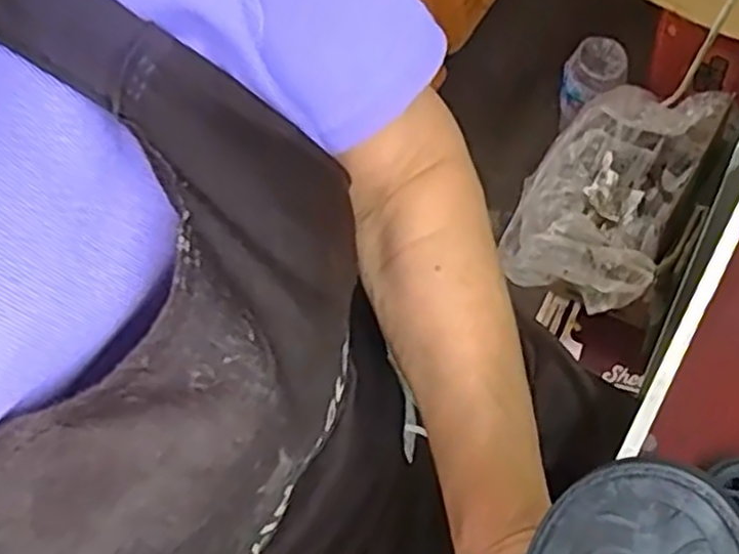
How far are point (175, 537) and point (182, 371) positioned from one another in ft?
0.170

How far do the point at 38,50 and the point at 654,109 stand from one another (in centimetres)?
116.5

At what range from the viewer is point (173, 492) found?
22.8 cm

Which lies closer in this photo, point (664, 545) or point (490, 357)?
point (664, 545)

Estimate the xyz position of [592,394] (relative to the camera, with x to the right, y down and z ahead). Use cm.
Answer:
(16.7, 8.8, 55.5)

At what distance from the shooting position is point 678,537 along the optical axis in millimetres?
189

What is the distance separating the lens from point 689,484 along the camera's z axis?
0.181m

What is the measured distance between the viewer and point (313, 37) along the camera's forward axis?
296mm

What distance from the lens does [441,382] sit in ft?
1.087

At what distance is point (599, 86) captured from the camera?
131.1 centimetres

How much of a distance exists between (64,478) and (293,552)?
18.0 cm

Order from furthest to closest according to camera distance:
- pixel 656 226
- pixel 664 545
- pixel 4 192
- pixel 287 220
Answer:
pixel 656 226 → pixel 287 220 → pixel 4 192 → pixel 664 545

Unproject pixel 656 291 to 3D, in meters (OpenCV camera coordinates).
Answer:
(0.399, 0.017, 1.025)

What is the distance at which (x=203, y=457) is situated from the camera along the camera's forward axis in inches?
8.98

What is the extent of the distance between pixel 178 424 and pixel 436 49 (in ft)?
0.615

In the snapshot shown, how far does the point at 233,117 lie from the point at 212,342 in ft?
0.244

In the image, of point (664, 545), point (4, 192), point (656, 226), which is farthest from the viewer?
point (656, 226)

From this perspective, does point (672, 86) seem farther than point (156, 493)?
Yes

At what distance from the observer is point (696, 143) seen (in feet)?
3.958

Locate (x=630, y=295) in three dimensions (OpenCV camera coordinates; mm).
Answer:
(384, 24, 1090)

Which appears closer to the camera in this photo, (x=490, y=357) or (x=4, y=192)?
(x=4, y=192)

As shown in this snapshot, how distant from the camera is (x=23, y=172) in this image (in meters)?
0.215

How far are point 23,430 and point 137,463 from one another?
0.027m
